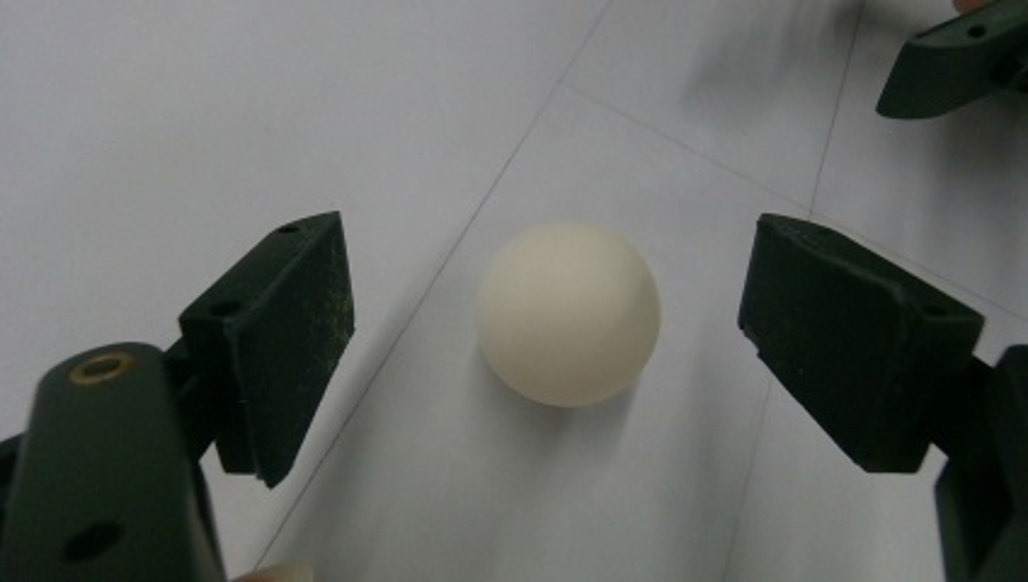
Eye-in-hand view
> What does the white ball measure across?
3.7 cm
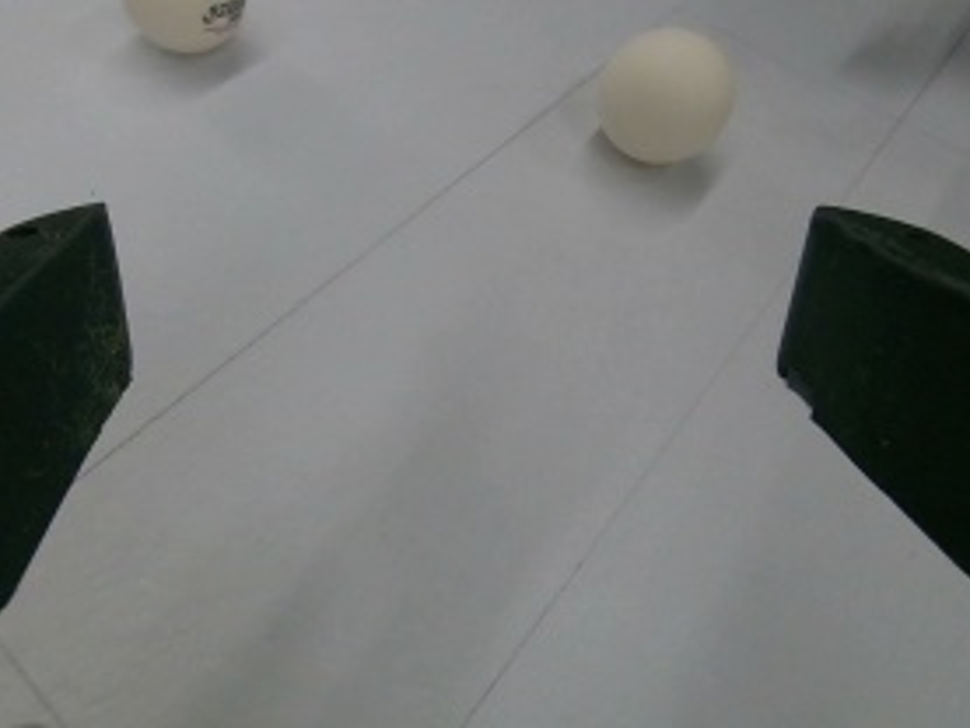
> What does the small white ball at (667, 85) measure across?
3.8 cm
